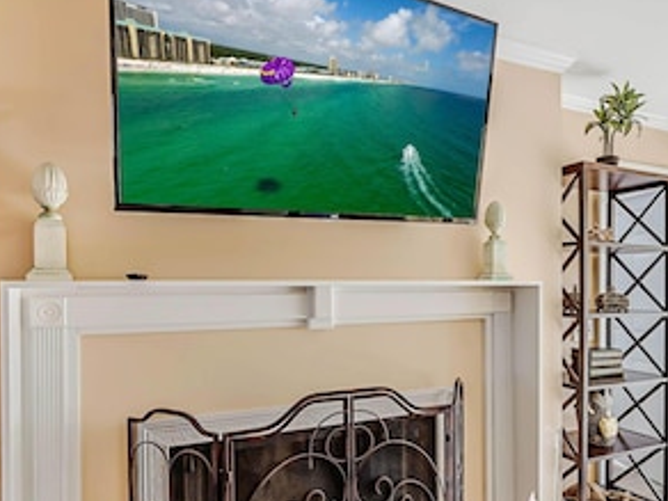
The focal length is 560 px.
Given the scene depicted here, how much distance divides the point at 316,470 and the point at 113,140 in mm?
1341

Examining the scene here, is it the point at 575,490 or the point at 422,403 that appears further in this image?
the point at 575,490

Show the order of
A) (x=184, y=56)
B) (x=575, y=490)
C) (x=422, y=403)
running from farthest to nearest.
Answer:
(x=575, y=490) > (x=422, y=403) > (x=184, y=56)

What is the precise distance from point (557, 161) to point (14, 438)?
2.42 metres

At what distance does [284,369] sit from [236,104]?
3.05 feet

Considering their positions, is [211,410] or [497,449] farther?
[497,449]

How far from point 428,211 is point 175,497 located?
1.38 metres

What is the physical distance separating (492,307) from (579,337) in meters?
0.58

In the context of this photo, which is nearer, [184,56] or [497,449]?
[184,56]

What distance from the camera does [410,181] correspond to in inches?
84.3

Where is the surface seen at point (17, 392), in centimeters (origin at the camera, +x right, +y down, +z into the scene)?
(-90, 42, 166)

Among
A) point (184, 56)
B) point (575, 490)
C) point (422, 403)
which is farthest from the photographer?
point (575, 490)

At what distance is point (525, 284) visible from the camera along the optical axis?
2300 mm

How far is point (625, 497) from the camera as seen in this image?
112 inches

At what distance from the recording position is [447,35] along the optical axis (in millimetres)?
2083

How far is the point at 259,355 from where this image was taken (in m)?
2.01

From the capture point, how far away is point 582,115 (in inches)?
126

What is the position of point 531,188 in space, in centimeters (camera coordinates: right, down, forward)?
(94, -28, 257)

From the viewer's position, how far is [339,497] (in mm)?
2084

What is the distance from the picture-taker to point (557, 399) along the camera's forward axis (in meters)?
2.57

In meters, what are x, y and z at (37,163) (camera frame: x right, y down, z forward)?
(-0.88, -0.25, 1.80)

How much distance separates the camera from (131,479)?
1.77 m

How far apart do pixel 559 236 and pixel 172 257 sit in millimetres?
1795
